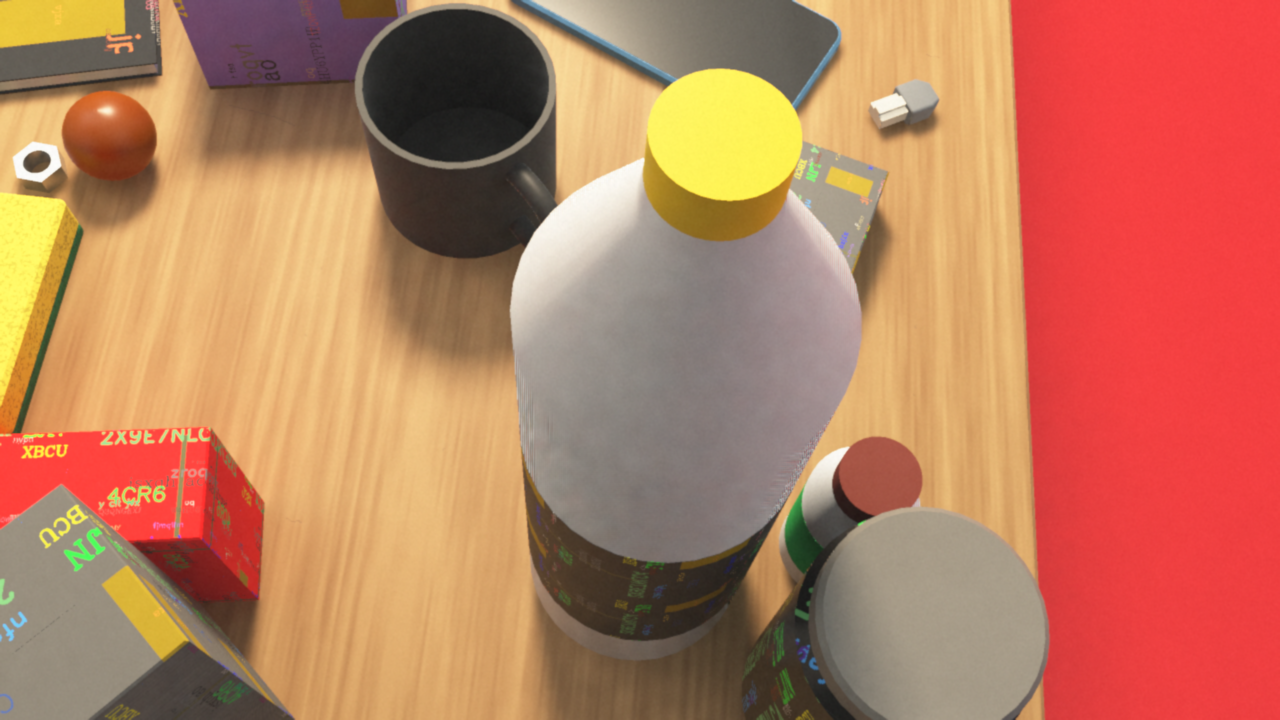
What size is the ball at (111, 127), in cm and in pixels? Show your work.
Real size ≈ 3.9 cm
Edge pixels: (95, 177), (123, 94)
Size in pixels = √((123 − 95)² + (177 − 94)²) = 88 px
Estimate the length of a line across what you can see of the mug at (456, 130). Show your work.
Real size ≈ 7.9 cm
Edge pixels: (364, 133), (556, 128)
Size in pixels = √((556 − 364)² + (133 − 128)²) = 192 px
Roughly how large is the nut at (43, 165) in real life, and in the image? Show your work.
Real size ≈ 2.1 cm
Edge pixels: (21, 182), (60, 153)
Size in pixels = √((60 − 21)² + (182 − 153)²) = 49 px
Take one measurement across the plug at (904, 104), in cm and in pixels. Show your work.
Real size ≈ 3.4 cm
Edge pixels: (872, 116), (935, 93)
Size in pixels = √((935 − 872)² + (116 − 93)²) = 67 px
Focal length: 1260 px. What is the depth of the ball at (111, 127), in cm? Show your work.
Depth = focal length × real size / size in pixels = 1260 × 3.9 / 88 = 55.8 cm
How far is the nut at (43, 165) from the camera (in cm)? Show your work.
Depth = focal length × real size / size in pixels = 1260 × 2.1 / 49 = 54.0 cm
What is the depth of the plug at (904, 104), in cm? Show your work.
Depth = focal length × real size / size in pixels = 1260 × 3.4 / 67 = 63.9 cm
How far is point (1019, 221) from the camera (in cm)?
60.5
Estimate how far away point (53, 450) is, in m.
0.44
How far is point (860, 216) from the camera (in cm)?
56.8
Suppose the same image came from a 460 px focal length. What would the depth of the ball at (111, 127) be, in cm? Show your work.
Depth = focal length × real size / size in pixels = 460 × 3.9 / 88 = 20.4 cm
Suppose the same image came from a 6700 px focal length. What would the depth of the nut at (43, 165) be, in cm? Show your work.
Depth = focal length × real size / size in pixels = 6700 × 2.1 / 49 = 287.1 cm
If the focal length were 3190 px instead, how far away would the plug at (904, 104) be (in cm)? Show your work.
Depth = focal length × real size / size in pixels = 3190 × 3.4 / 67 = 161.9 cm
